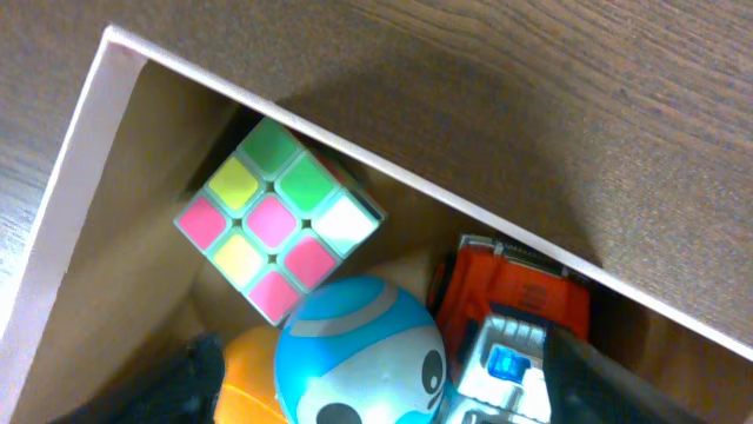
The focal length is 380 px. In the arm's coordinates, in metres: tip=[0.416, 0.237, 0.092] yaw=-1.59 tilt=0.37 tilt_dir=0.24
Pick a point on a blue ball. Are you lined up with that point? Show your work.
Blue ball: at (359, 355)
Where the gripper would land: (381, 312)
Error right in the image ~ -0.007 m
Error up in the image ~ -0.011 m
Image right, in the arm's axes = (cos(yaw), sin(yaw)) = (cos(-1.59), sin(-1.59)) = (-0.019, -1.000)
Image up, in the arm's axes = (-sin(yaw), cos(yaw)) = (1.000, -0.019)
Move = error right * image right + error up * image up = -0.007 * (-0.019, -1.000) + (-0.011) * (1.000, -0.019) = (-0.011, 0.007) m
Target = tip + move = (0.416, 0.237) + (-0.011, 0.007) = (0.405, 0.244) m
Distance to move = sqrt((-0.011)**2 + 0.007**2) = 0.013 m
Lined up (within 0.02 m)? 0.013 < 0.02, so yes
